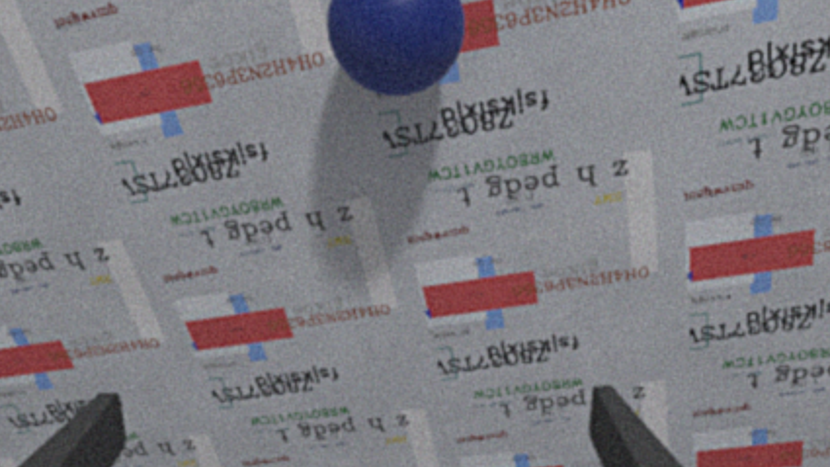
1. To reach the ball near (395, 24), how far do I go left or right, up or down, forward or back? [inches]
Right: 0in; up: 3in; forward: 7in.
